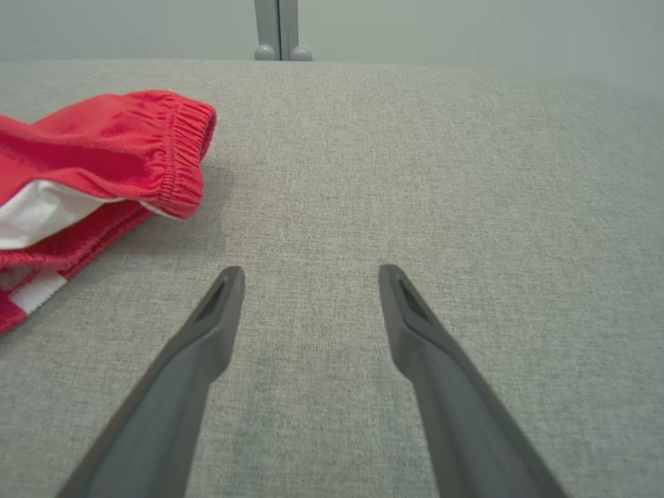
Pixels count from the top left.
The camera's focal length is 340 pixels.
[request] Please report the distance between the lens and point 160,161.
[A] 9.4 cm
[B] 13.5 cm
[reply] B
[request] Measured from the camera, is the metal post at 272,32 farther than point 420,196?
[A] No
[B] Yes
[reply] B
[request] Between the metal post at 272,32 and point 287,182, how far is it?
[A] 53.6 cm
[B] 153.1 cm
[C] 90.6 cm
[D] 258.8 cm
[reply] A
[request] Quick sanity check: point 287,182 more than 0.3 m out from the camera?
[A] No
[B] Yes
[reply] A
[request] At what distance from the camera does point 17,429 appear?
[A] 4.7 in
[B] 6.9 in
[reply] A
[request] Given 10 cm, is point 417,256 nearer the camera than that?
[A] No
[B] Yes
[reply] A
